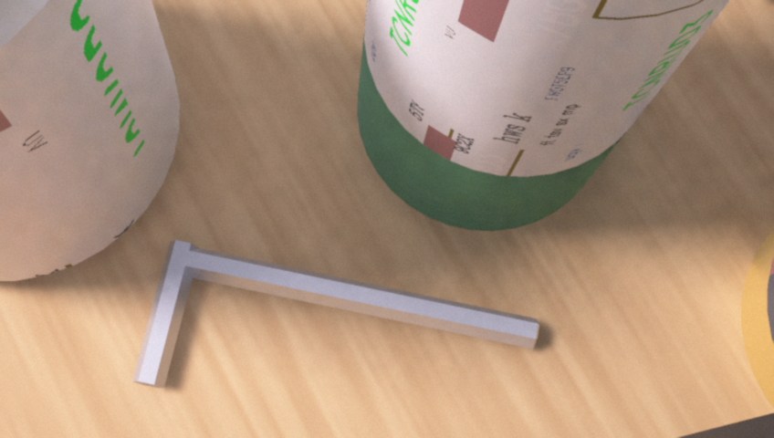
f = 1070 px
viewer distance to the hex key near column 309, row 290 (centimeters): 23.4
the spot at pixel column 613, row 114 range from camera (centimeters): 18.4
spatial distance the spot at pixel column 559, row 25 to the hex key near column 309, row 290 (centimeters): 10.5
